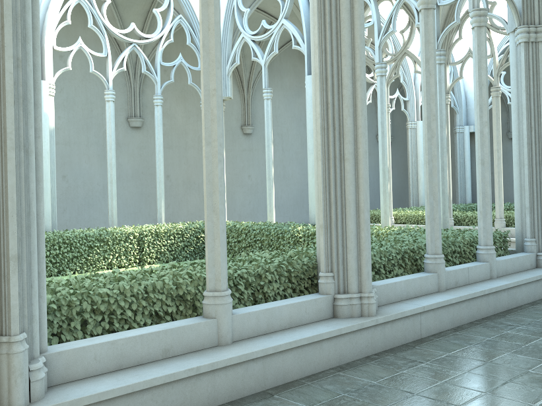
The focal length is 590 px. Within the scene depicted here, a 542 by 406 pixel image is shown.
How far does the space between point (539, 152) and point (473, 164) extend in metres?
15.8

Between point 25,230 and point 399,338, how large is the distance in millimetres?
3927

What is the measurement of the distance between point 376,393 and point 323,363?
29.0 inches

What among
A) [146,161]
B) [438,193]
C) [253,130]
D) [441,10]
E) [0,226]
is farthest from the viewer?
[253,130]

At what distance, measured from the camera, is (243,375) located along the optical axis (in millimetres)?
4705

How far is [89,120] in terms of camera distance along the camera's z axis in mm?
17507

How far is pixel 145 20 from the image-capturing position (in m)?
17.7

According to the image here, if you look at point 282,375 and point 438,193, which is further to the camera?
point 438,193

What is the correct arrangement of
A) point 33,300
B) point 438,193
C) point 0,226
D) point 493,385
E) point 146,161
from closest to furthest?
point 0,226 → point 33,300 → point 493,385 → point 438,193 → point 146,161

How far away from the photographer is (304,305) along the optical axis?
5.60 metres

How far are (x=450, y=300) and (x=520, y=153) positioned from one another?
12.0ft

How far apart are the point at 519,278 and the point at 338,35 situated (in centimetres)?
435

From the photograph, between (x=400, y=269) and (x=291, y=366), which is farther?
(x=400, y=269)

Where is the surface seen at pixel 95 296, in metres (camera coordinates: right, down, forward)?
(-1.37, 0.73, 4.60)

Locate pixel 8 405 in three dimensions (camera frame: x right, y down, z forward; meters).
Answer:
(-1.57, 1.21, 3.54)

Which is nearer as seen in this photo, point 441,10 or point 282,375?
point 282,375

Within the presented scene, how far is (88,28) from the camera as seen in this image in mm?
17487

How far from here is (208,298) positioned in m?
4.93

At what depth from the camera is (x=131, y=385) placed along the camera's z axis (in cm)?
400

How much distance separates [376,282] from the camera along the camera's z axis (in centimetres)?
657

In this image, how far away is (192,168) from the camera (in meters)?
20.0

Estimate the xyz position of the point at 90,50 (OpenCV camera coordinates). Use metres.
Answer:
(-4.08, -3.44, 13.14)

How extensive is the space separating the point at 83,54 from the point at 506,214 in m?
12.7
